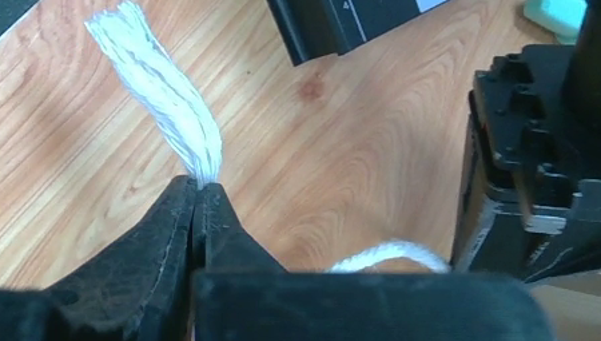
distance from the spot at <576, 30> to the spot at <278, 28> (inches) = 7.5
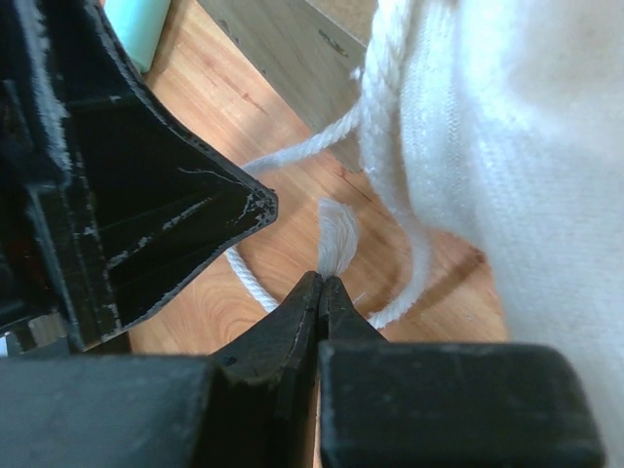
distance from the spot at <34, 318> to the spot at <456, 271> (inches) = 5.8
